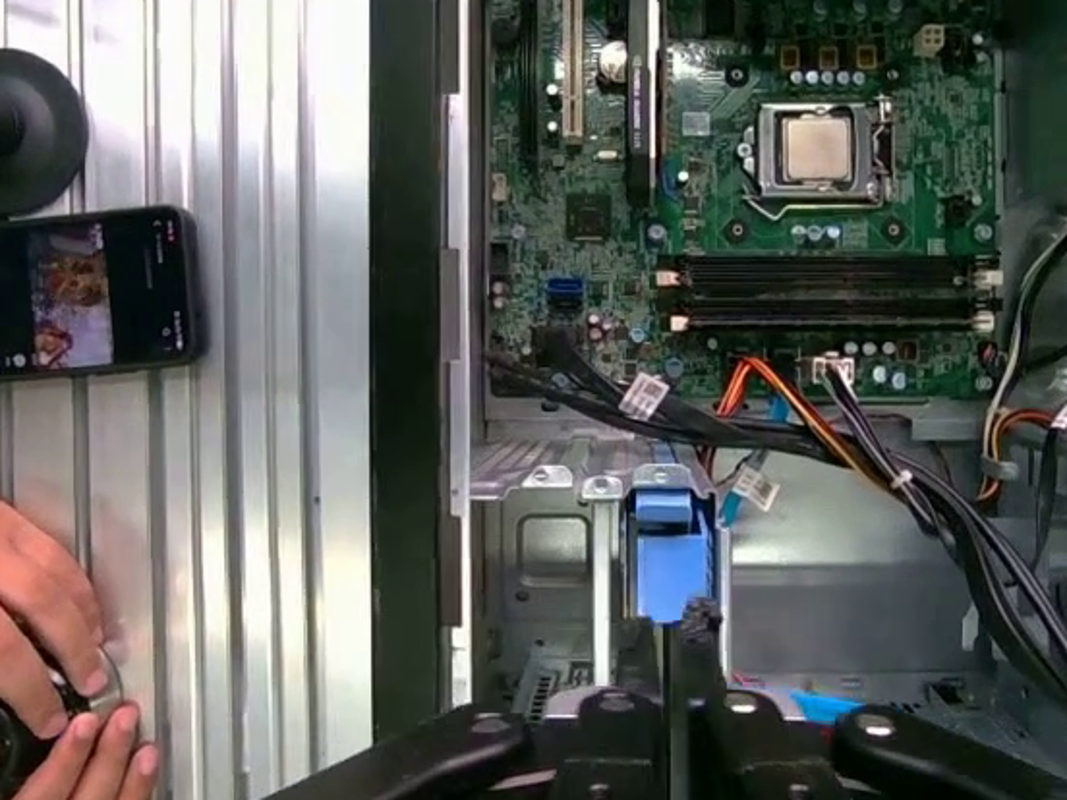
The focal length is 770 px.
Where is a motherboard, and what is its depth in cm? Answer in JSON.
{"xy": [745, 124], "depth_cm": 36.5}
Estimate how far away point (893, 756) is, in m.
0.103
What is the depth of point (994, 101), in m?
0.365
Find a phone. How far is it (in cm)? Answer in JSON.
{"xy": [101, 298], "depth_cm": 37.3}
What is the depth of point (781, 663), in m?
0.383
